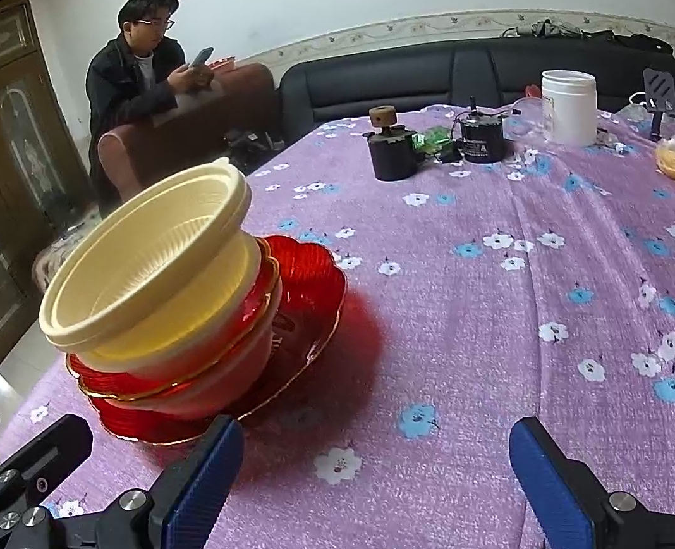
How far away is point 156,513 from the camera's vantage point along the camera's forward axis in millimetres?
67

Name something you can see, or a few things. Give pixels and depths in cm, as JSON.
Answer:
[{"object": "white jar", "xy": [568, 108], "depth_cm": 44.0}]

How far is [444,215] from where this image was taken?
38.2 centimetres

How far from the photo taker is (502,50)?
1265 millimetres

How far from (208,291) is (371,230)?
0.241 meters

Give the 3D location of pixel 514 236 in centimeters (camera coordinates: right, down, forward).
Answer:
(15.9, -3.7, 32.6)

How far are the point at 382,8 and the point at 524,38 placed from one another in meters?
0.661

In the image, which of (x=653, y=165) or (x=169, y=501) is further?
(x=653, y=165)

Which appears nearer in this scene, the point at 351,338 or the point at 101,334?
the point at 101,334

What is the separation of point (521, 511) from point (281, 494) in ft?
0.416

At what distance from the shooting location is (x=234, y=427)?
0.356ft

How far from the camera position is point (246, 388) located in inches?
8.81

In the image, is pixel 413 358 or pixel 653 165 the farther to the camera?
pixel 653 165

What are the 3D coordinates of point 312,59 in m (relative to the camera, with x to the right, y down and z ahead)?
(-0.150, -1.105, 1.772)

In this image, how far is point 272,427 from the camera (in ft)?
0.740

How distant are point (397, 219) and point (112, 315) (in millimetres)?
309

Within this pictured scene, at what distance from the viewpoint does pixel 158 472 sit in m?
0.210

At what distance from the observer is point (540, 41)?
120.5 cm
